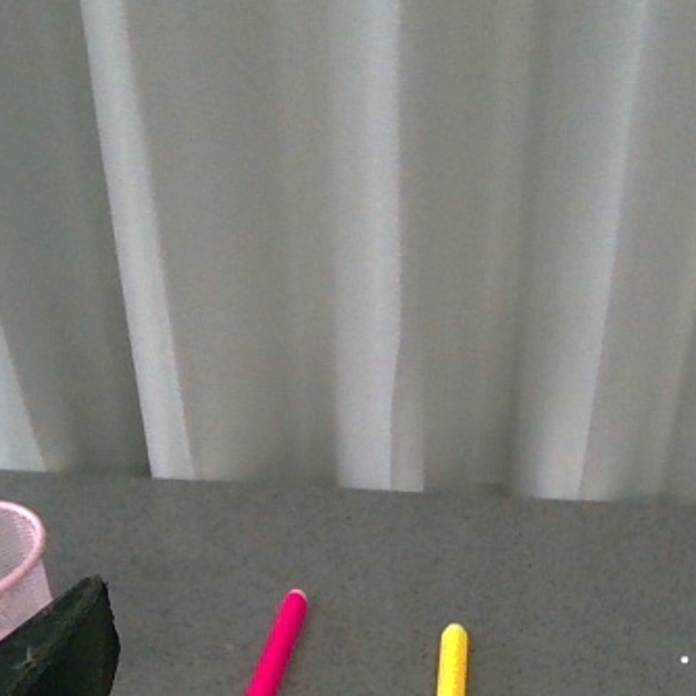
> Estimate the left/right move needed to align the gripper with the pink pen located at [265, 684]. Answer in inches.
Left 2.7 inches.
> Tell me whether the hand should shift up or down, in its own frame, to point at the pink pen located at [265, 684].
Down.
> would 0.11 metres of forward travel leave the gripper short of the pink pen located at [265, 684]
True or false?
True.
